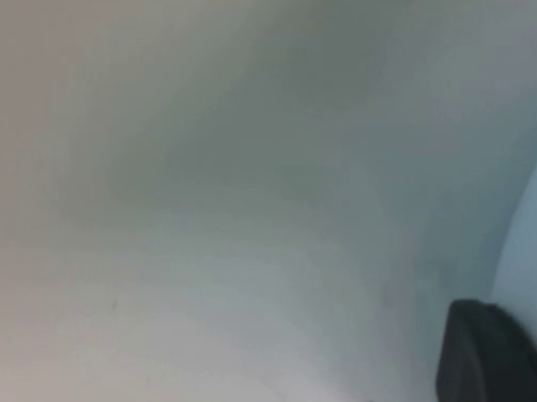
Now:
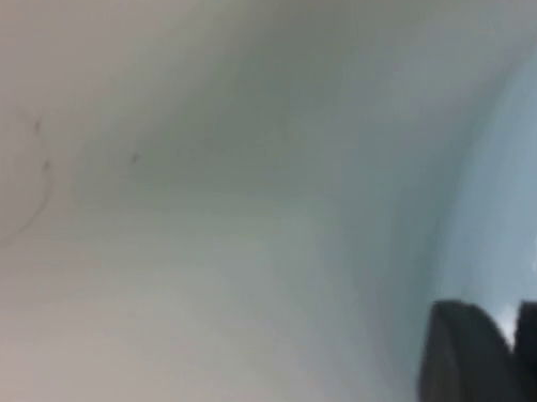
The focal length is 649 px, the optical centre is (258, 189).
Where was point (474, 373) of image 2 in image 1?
on the gripper
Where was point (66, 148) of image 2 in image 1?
out of view
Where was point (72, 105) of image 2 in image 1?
out of view
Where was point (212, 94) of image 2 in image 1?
out of view
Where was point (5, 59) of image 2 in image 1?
out of view
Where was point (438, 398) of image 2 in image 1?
on the gripper
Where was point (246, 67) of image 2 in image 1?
out of view
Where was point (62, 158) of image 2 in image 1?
out of view
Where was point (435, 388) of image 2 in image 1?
on the gripper
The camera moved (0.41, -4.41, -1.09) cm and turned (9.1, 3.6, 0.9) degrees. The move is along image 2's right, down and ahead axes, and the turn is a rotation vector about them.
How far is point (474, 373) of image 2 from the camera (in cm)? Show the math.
Same point in image 1: it moves with the camera, so can't triangulate
Depth by eye ≈ 8.8 cm
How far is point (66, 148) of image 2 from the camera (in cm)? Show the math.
Same point in image 1: out of view, so can't triangulate
Depth by eye ≈ 17.4 cm
